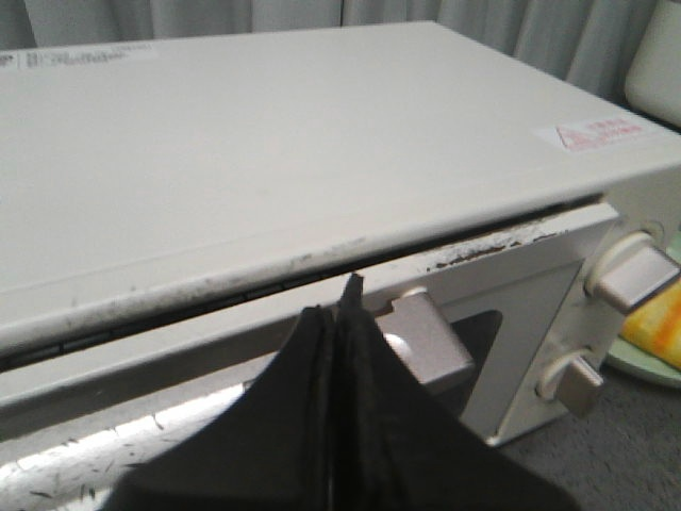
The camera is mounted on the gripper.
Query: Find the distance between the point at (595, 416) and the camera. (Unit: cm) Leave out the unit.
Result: 34.4
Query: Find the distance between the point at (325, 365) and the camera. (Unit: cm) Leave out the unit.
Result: 10.0
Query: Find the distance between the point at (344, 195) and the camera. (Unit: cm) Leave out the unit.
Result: 16.5
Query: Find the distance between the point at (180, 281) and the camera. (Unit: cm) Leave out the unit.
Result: 12.7
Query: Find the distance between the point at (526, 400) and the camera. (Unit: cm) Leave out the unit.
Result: 26.7
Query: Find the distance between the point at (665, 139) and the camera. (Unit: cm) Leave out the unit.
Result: 21.4
